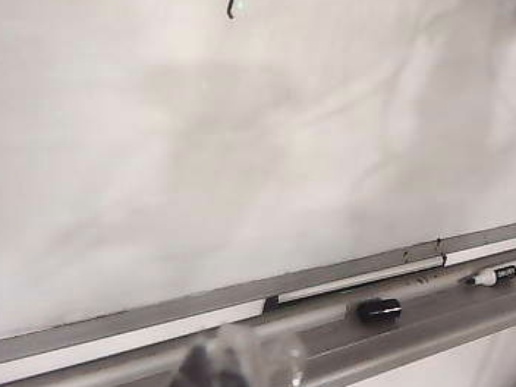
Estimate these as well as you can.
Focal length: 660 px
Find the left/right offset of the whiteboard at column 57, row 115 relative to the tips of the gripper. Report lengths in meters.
0.101 m left or so.
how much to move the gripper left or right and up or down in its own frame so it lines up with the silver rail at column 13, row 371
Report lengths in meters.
It's 0.147 m left and 0.255 m down.
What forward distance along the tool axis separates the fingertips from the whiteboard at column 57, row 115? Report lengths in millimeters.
About 224 mm, forward only.
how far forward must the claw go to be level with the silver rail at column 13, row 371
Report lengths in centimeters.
Something like 20.5 cm.
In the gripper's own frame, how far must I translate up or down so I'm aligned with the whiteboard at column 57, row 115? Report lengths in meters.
The gripper should go 0.089 m down.
